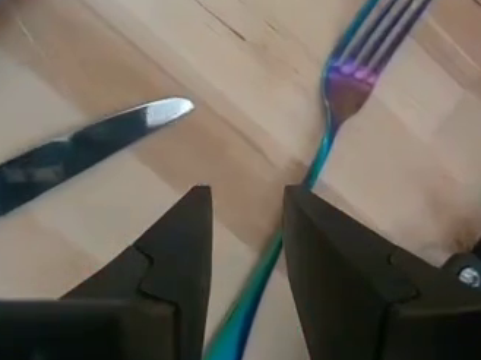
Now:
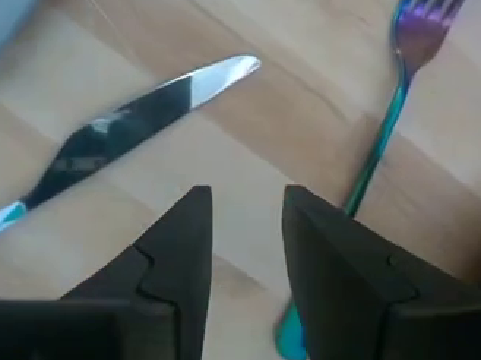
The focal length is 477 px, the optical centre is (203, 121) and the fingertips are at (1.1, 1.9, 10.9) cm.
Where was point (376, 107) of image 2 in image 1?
[304, 155]
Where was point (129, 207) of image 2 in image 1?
[54, 243]
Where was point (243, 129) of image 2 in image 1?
[171, 171]
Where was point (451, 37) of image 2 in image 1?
[376, 92]
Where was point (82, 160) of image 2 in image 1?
[11, 190]
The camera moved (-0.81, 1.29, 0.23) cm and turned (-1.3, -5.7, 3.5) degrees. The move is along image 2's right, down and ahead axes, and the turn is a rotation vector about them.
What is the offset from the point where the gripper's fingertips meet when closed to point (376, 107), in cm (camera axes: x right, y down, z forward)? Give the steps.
In image 1: (304, 155)
Lens distortion: small
Without the rotation = (304, 155) rotated by (1.3, 5.7, -3.5) degrees = (356, 137)
Parallax in y = 137 - 107 = 30 px
Pixels from centre = 137 - 121 = 16 px
Depth = (focal length × move down - pixels from centre × move ahead) / parallax = (477 × 1.29 - 16 × 0.23) / 30 = (615.33 - 3.68) / 30 = 611.65 / 30 = 20.4 cm
Right of the camera = (x - centre x) × depth / focal length = (376 - 203) × 20.4 / 477 = 7.4 cm
Down from the camera = (y - centre y) × depth / focal length = (107 - 121) × 20.4 / 477 = -0.6 cm
From the fingertips = (right, down, depth) - fingertips = (7.4, -0.6, 20.4) - (1.1, 1.9, 10.9) = (6.3, -2.5, 9.5) cm
Between the fingers? no
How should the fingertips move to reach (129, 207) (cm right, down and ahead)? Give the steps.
In image 1: (54, 243)
Lens distortion: small
Without the rotation = (54, 243) rotated by (1.3, 5.7, -3.5) degrees = (112, 236)
Parallax in y = 236 - 207 = 29 px
Pixels from centre = 236 - 121 = 115 px
Depth = (focal length × move down - pixels from centre × move ahead) / parallax = (477 × 1.29 - 115 × 0.23) / 29 = (615.33 - 26.45) / 29 = 588.88 / 29 = 20.3 cm
Right of the camera = (x - centre x) × depth / focal length = (129 - 203) × 20.3 / 477 = -3.1 cm
Down from the camera = (y - centre y) × depth / focal length = (207 - 121) × 20.3 / 477 = 3.7 cm
From the fingertips = (right, down, depth) - fingertips = (-3.1, 3.7, 20.3) - (1.1, 1.9, 10.9) = (-4.2, 1.8, 9.4) cm
Between the fingers? no
